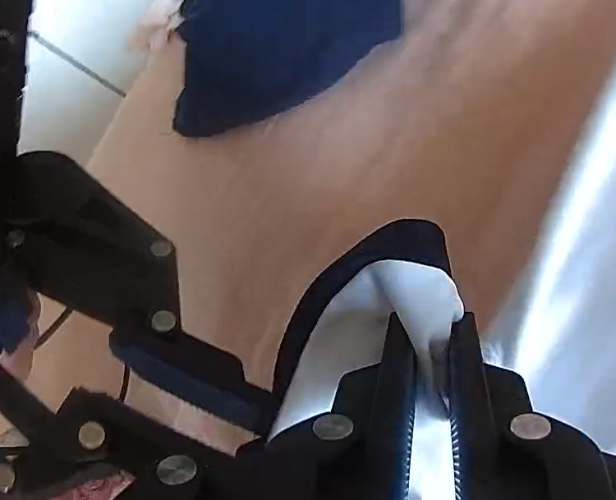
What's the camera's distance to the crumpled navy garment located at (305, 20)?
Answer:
10.3 in
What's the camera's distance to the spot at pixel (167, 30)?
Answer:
19.6 in
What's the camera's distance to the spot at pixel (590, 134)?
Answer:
6.2 in
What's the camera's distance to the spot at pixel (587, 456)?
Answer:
2.5 in
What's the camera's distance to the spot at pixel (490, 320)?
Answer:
6.5 in
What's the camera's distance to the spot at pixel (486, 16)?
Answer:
8.3 in
